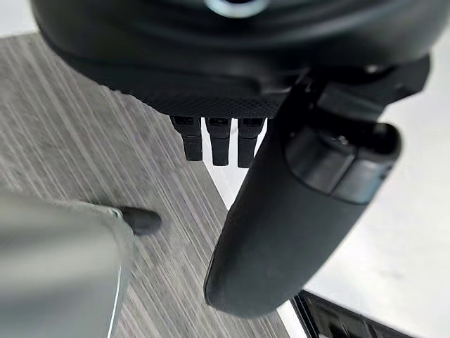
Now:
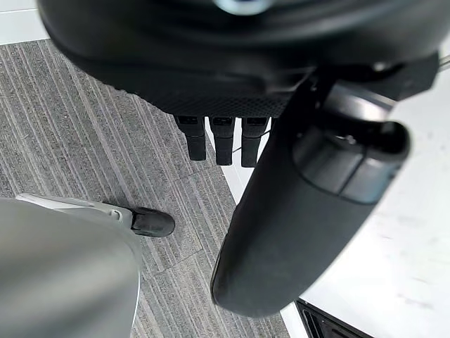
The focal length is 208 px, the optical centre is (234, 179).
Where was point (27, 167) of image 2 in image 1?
[1, 174]
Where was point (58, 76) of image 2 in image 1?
[24, 76]
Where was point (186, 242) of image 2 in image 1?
[174, 237]
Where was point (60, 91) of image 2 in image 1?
[27, 92]
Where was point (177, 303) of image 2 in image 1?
[170, 297]
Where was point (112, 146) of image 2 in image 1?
[89, 146]
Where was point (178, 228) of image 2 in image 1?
[164, 224]
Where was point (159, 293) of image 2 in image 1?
[151, 290]
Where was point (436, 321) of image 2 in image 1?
[409, 291]
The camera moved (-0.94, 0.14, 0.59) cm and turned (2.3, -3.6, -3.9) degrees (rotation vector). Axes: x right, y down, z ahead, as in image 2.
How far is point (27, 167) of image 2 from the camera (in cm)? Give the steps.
Match in image 1: (1, 174)
Lens distortion: too large to triangulate
Estimated depth ≈ 47.0 cm
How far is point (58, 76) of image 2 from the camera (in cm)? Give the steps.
Match in image 1: (24, 76)
Lens distortion: small
Corrected for the turn = (24, 76) rotated by (-2.3, 3.6, 3.9) degrees = (59, 79)
Parallax in y = 79 − 76 = 3 px, too small to triangulate
Estimated depth ≈ 50.8 cm
